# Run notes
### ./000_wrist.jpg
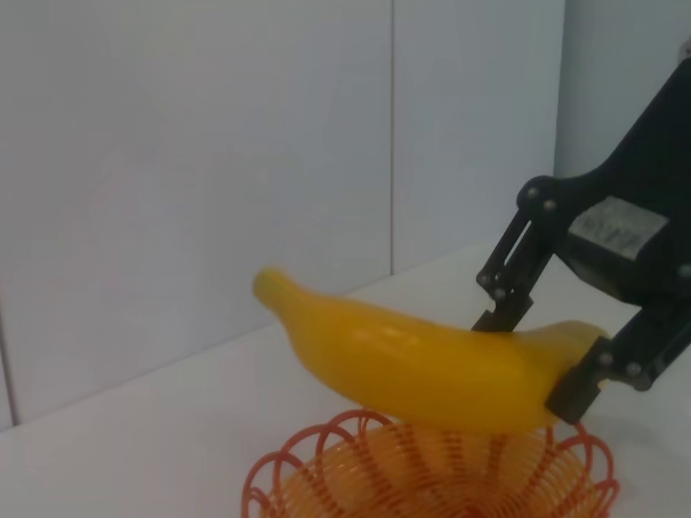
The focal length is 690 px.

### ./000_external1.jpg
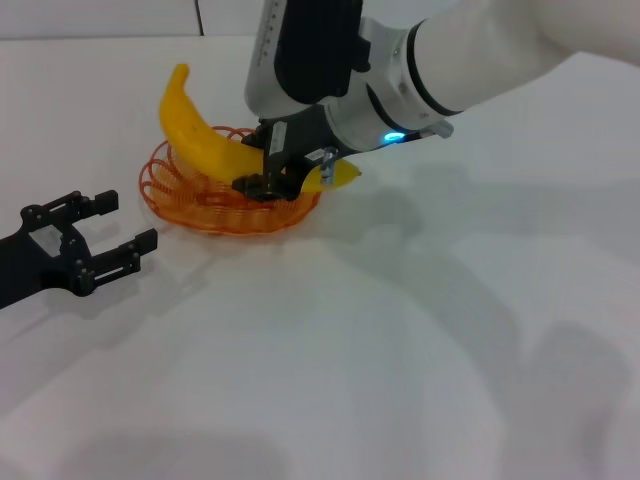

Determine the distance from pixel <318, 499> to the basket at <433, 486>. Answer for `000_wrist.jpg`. I get 6.4 centimeters.
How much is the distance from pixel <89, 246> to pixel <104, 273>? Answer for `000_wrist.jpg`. Roughly 2.2 centimeters.
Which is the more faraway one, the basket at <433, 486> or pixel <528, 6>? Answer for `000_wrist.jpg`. Pixel <528, 6>, by depth.
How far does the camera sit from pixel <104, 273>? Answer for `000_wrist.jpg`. That's 45.2 centimeters.
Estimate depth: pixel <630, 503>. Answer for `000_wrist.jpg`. Estimated at 35.4 centimeters.
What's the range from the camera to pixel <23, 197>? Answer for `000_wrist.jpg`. It's roughly 40.1 centimeters from the lens.
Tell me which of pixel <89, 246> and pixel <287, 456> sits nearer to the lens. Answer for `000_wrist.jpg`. Pixel <287, 456> is closer.
